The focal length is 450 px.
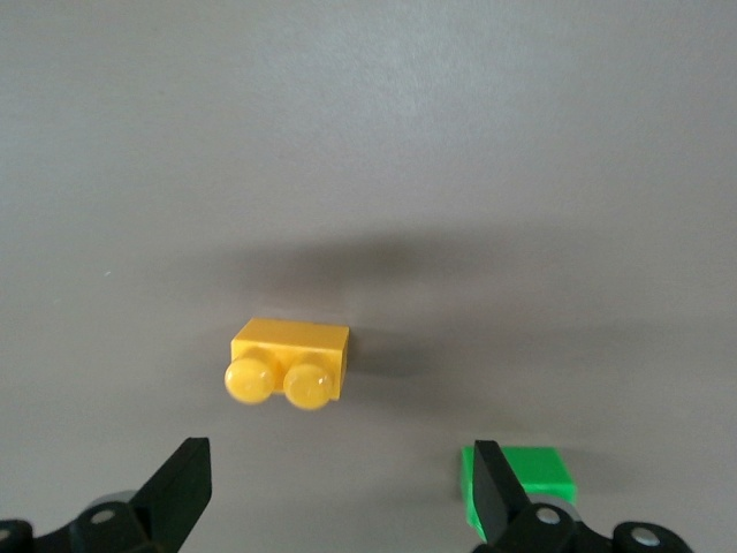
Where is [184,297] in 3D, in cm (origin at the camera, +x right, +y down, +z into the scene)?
(-11.7, 1.0, 27.8)

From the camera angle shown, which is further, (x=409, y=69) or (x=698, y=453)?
(x=698, y=453)

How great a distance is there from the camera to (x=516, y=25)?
0.755 ft

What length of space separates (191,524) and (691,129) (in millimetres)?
296

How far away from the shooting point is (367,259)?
26.7 cm

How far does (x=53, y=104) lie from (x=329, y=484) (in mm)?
292

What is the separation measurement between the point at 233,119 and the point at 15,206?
146mm

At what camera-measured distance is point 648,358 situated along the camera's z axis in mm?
277

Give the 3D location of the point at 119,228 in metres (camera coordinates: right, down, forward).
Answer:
(-0.153, -0.032, 0.268)

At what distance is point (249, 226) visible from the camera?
0.264 m

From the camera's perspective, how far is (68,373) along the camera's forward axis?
0.296 metres

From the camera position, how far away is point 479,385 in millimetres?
286

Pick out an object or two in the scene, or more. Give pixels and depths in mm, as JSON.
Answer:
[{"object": "green two-stud brick", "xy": [540, 470], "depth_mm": 274}, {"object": "yellow block", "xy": [289, 363], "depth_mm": 244}]

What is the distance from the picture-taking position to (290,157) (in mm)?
253

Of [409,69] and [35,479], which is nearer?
[409,69]

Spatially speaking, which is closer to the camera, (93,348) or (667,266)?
(667,266)

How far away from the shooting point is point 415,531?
1.049ft

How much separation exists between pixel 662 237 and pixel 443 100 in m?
0.149
